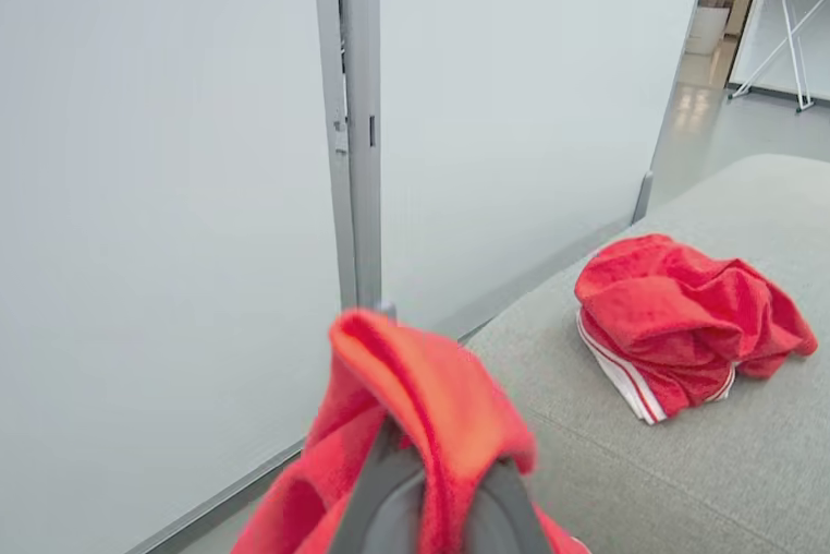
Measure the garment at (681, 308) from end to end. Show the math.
True size ≈ 15.7 cm
Endpoints: (643, 237), (728, 393)
Size in the image = √((728 − 643)² + (393 − 237)²) = 178 px
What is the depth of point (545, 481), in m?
0.469
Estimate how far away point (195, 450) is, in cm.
64.0
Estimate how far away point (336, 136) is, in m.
0.613
